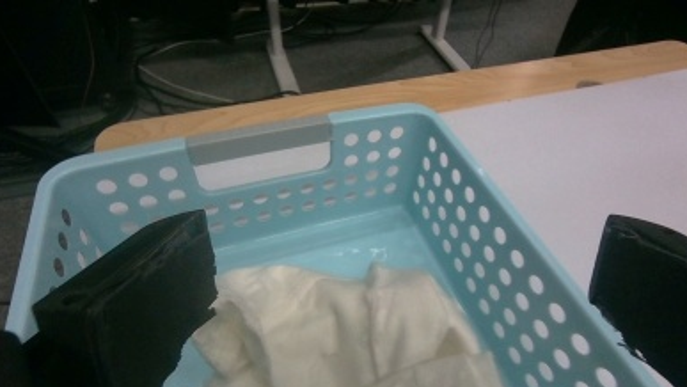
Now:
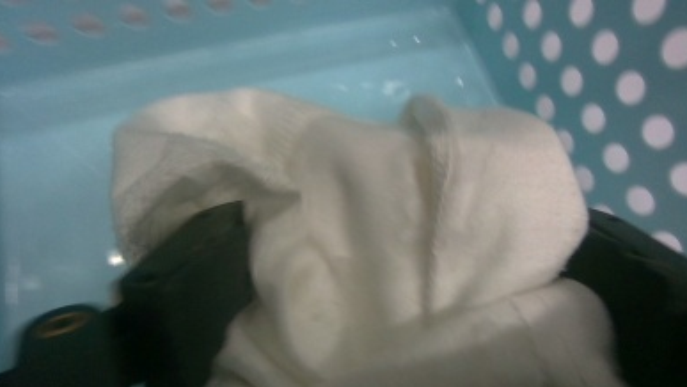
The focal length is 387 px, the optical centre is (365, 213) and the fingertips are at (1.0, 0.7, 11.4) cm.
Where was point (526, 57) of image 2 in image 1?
[444, 236]
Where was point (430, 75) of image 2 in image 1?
[393, 246]
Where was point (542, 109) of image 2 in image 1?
[457, 265]
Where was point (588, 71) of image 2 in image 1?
[471, 246]
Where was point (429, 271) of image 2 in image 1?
[373, 355]
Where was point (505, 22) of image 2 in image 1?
[431, 216]
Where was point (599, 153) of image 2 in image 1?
[486, 288]
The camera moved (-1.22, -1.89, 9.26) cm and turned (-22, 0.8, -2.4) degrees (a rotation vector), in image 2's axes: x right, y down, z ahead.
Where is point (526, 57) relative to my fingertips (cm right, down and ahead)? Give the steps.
Match in image 1: (444, 236)
Lens distortion: small
Corrected for the turn = (444, 236) rotated by (22, -0.8, 2.4) degrees = (444, 86)
Disparity in x = 444 - 526 = -82 px
Pixels from centre = 444 - 365 = 79 px
Depth = (focal length · move right - pixels from centre · move ahead) / disparity = (387 · (-1.22) - 79 · 9.26) / (-82) = (-472.14 - 731.54) / (-82) = -1203.68 / (-82) = 14.7 cm
Right of the camera = (x - centre x) · depth / focal length = (526 - 365) · 14.7 / 387 = 6.1 cm
Down from the camera = (y - centre y) · depth / focal length = (57 - 213) · 14.7 / 387 = -5.9 cm
From the fingertips = (right, down, depth) - fingertips = (6.1, -5.9, 14.7) - (1.0, 0.7, 11.4) = (5.1, -6.6, 3.3) cm
If I closed now, would that point be between the fingertips? no
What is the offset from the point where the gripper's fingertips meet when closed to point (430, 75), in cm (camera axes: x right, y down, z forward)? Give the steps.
Match in image 1: (393, 246)
Lens distortion: small
Corrected for the turn = (393, 246) rotated by (22, -0.8, 2.4) degrees = (390, 95)
Disparity in x = 390 - 430 = -40 px
Pixels from centre = 390 - 365 = 25 px
Depth = (focal length · move right - pixels from centre · move ahead) / disparity = (387 · (-1.22) - 25 · 9.26) / (-40) = (-472.14 - 231.5) / (-40) = -703.64 / (-40) = 17.6 cm
Right of the camera = (x - centre x) · depth / focal length = (430 - 365) · 17.6 / 387 = 3.0 cm
Down from the camera = (y - centre y) · depth / focal length = (75 - 213) · 17.6 / 387 = -6.3 cm
From the fingertips = (right, down, depth) - fingertips = (3.0, -6.3, 17.6) - (1.0, 0.7, 11.4) = (2.0, -7.0, 6.2) cm
If I closed now, would that point be between the fingertips? no
